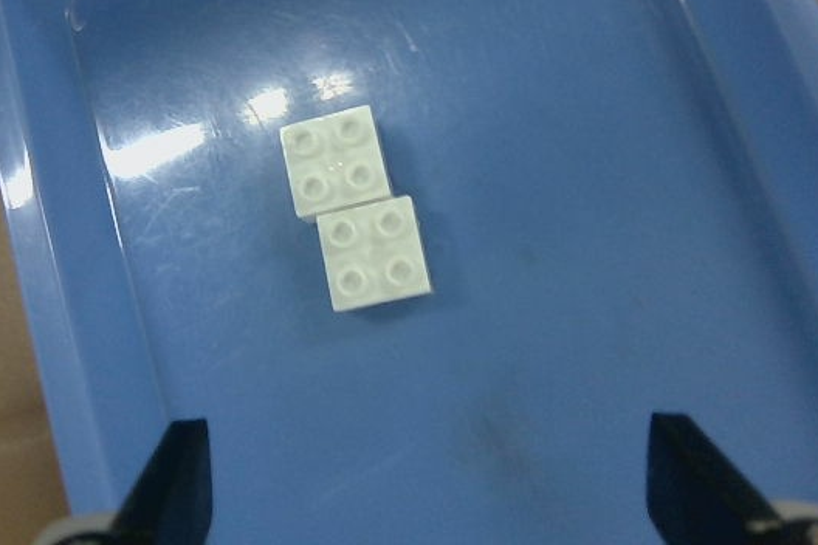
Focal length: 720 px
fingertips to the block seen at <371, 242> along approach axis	3 inches.
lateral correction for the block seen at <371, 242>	Left.
